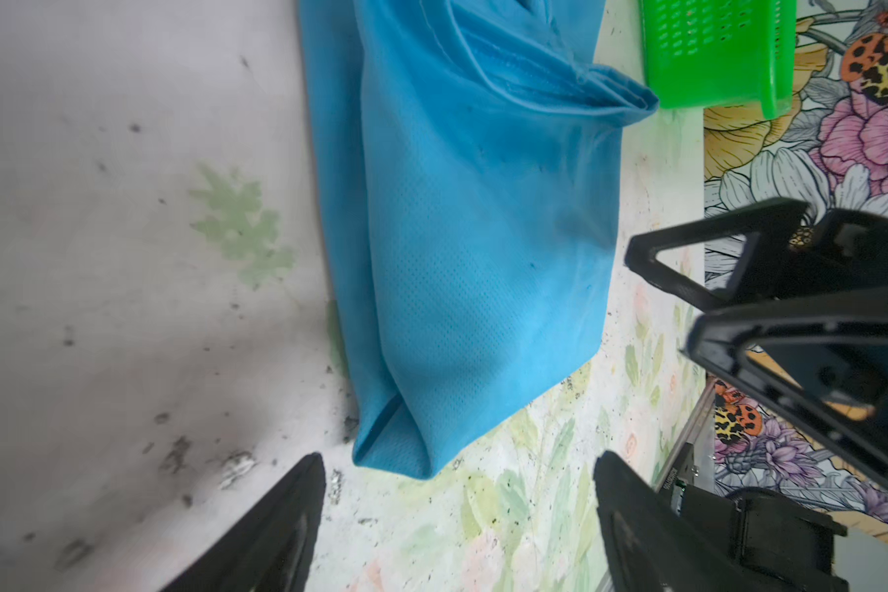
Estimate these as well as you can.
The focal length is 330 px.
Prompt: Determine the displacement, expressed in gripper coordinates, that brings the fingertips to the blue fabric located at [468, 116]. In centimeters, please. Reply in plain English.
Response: In the end effector's own frame, reaching the blue fabric located at [468, 116] takes a move of 0.4 centimeters to the right, 8.5 centimeters up and 7.6 centimeters forward.

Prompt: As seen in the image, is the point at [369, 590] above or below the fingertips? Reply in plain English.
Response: The point at [369, 590] appears below the fingertips in the image.

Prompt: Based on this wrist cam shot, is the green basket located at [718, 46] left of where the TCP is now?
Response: No

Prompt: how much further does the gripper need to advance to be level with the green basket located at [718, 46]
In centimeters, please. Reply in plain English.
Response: Measured along the approach axis, the fingertips are short of the green basket located at [718, 46] by 27.2 centimeters.

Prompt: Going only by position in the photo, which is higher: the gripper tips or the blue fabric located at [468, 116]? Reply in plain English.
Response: In the photo, the blue fabric located at [468, 116] appears higher than the gripper tips.

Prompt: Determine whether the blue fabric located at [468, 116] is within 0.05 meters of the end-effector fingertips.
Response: No

